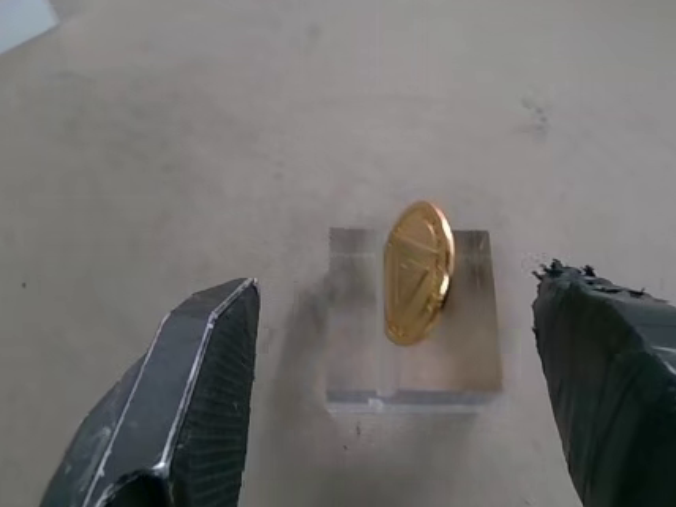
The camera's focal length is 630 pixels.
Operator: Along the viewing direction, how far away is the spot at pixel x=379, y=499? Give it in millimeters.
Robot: About 109mm
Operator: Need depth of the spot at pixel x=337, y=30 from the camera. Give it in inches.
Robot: About 6.4in
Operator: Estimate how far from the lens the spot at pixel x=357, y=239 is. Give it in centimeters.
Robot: About 13.4cm
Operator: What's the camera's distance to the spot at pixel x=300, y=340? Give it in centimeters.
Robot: About 12.3cm
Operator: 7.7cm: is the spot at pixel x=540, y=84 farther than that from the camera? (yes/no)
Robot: Yes
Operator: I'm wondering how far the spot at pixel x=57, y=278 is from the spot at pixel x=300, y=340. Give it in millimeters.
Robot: About 53mm
